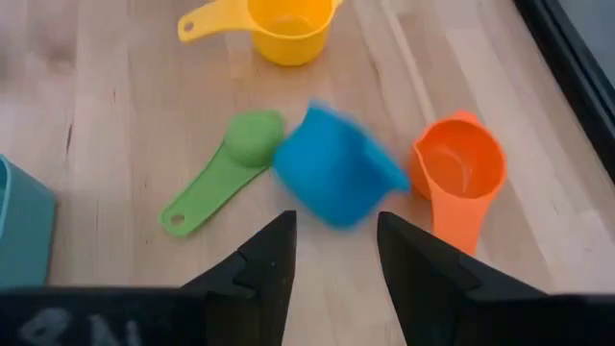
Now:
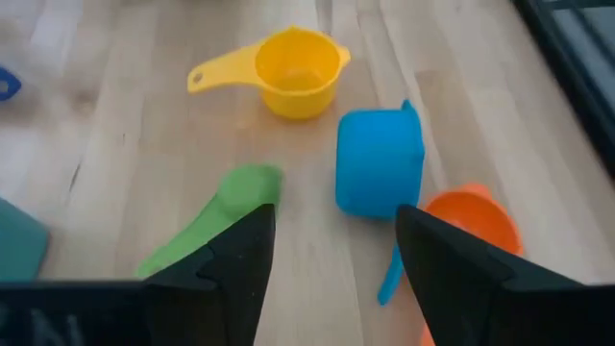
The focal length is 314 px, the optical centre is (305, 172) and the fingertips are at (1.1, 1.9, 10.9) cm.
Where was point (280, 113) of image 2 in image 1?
[274, 59]
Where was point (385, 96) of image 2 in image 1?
[372, 39]
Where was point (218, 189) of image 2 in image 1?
[224, 137]
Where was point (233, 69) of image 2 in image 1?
[227, 14]
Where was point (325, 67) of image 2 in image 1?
[315, 11]
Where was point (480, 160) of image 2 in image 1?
[461, 95]
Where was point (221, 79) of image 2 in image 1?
[214, 26]
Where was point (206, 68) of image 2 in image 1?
[196, 15]
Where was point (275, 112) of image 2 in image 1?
[269, 58]
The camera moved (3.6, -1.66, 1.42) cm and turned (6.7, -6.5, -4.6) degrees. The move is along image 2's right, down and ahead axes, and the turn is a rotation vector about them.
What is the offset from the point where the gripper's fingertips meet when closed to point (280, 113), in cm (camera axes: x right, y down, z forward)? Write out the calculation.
Same point in image 1: (274, 59)
Lens distortion: small
With the camera's turn undone = (274, 59) rotated by (-6.7, 6.5, 4.6) degrees = (318, 99)
Disparity in x = 318 - 280 = 38 px
Pixels from centre = 318 - 305 = 13 px
Depth = (focal length * move right - pixels from centre * move ahead) / disparity = (314 * 3.6 - 13 * 1.42) / 38 = (1130.4 - 18.46) / 38 = 1111.94 / 38 = 29.3 cm
Right of the camera = (x - centre x) * depth / focal length = (280 - 305) * 29.3 / 314 = -2.3 cm
Down from the camera = (y - centre y) * depth / focal length = (113 - 172) * 29.3 / 314 = -5.5 cm
From the fingertips = (right, down, depth) - fingertips = (-2.3, -5.5, 29.3) - (1.1, 1.9, 10.9) = (-3.4, -7.4, 18.4) cm
Between the fingers? no
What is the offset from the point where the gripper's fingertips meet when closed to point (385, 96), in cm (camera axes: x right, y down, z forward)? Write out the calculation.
Same point in image 1: (372, 39)
Lens distortion: small
With the camera's turn undone = (372, 39) rotated by (-6.7, 6.5, 4.6) degrees = (416, 84)
Disparity in x = 416 - 385 = 31 px
Pixels from centre = 416 - 305 = 111 px
Depth = (focal length * move right - pixels from centre * move ahead) / disparity = (314 * 3.6 - 111 * 1.42) / 31 = (1130.4 - 157.62) / 31 = 972.78 / 31 = 31.4 cm
Right of the camera = (x - centre x) * depth / focal length = (385 - 305) * 31.4 / 314 = 8.0 cm
Down from the camera = (y - centre y) * depth / focal length = (96 - 172) * 31.4 / 314 = -7.6 cm
From the fingertips = (right, down, depth) - fingertips = (8.0, -7.6, 31.4) - (1.1, 1.9, 10.9) = (6.9, -9.5, 20.5) cm
Between the fingers? no
